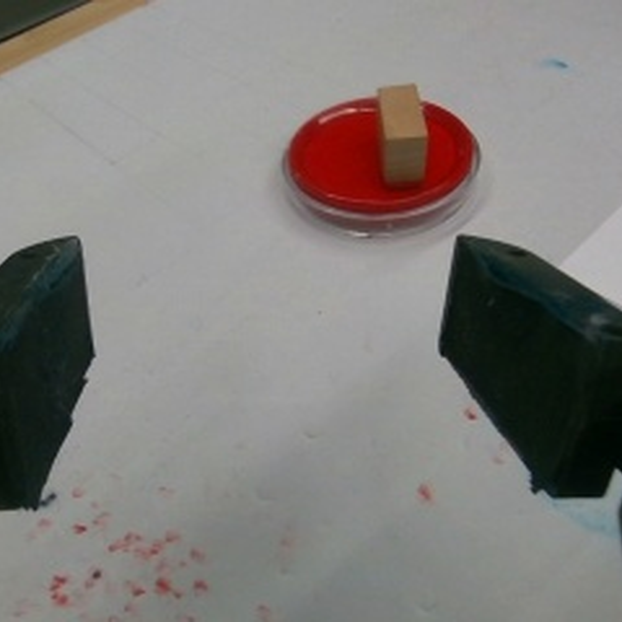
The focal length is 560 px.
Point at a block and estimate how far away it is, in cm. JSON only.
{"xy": [400, 130], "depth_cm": 20.2}
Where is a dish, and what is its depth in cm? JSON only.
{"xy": [338, 161], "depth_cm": 23.7}
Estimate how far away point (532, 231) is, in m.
0.212
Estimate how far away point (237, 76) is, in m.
0.320
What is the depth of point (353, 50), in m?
0.319
